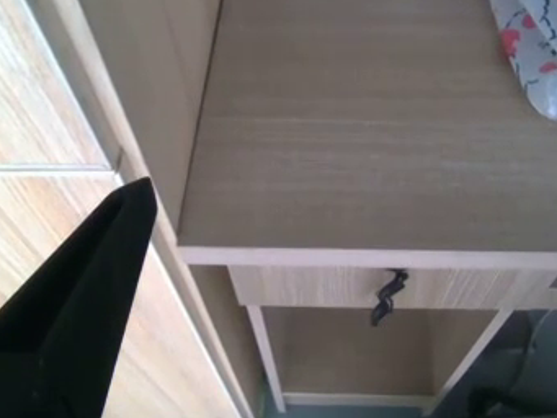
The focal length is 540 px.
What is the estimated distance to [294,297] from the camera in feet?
1.66

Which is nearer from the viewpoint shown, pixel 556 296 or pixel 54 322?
pixel 54 322

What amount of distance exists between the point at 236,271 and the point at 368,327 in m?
0.56

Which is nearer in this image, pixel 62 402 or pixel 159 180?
pixel 62 402

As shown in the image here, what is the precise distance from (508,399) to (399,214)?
29.55 inches

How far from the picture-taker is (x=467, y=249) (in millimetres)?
393

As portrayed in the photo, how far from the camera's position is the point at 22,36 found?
22.8 centimetres

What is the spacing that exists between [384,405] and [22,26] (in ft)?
3.06

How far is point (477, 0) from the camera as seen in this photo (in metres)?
0.56

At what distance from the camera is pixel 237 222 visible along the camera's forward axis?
0.41 meters

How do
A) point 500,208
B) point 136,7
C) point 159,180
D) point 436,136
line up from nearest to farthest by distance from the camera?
point 136,7
point 159,180
point 500,208
point 436,136

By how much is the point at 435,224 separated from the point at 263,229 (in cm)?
13.1

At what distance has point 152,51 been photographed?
1.136 ft

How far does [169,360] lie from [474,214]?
1.218ft

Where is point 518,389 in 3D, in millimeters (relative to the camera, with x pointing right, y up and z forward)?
(456, -344, 993)

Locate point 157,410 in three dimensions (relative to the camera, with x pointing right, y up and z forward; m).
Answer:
(-0.183, -0.308, 0.827)

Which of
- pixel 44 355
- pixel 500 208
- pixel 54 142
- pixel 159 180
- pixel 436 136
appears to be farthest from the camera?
pixel 436 136

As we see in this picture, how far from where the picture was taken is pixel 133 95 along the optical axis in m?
0.31

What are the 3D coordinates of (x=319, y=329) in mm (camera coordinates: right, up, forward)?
(75, -220, 975)

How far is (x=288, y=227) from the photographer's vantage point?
411 millimetres

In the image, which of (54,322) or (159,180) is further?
(159,180)

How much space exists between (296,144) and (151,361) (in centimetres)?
31.6

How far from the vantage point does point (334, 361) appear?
94.5 cm
